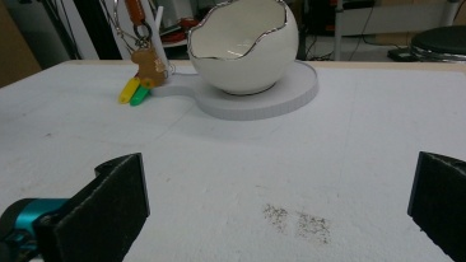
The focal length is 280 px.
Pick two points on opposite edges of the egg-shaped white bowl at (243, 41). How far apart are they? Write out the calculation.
Real size ≈ 13.0 cm
Edge pixels: (189, 47), (297, 47)
Size in the image = 297 - 189 = 108 px
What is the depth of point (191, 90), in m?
0.390
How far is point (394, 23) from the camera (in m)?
1.629
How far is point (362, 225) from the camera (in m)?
0.190
